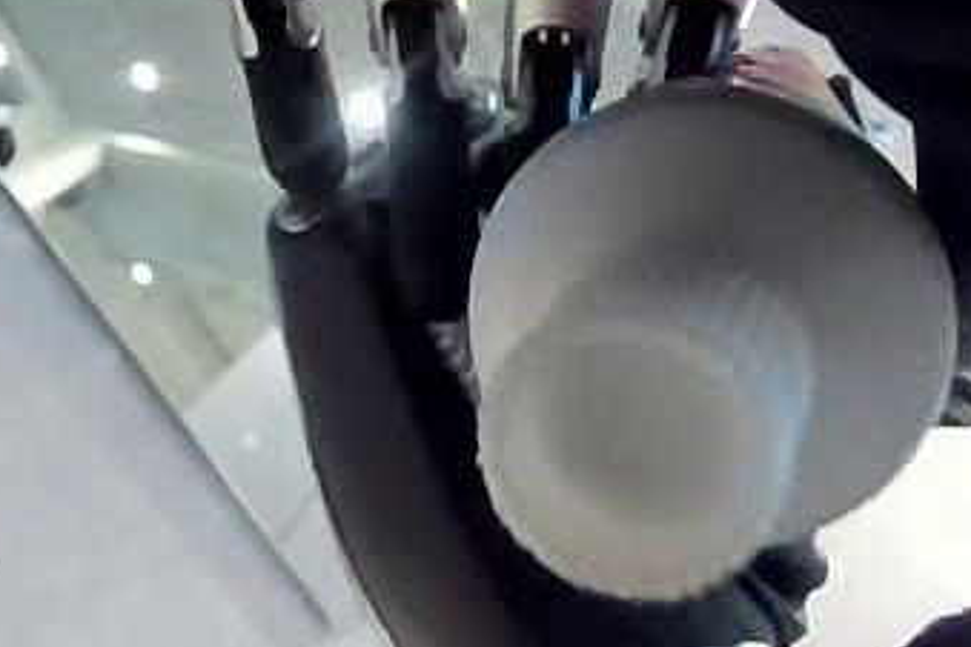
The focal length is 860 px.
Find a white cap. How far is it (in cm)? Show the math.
Location: (703, 336)
Opposite edges: (482, 443), (915, 207)
Size in pixels = √((915 - 482)² + (443 - 207)²) = 493 px
Real size ≈ 4.1 cm
Distance from the camera = focal length × real size / size in pixels = 860 × 4.1 / 493 = 7.2 cm
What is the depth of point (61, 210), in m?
0.43
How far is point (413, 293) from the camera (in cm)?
12.5
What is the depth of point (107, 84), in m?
0.45
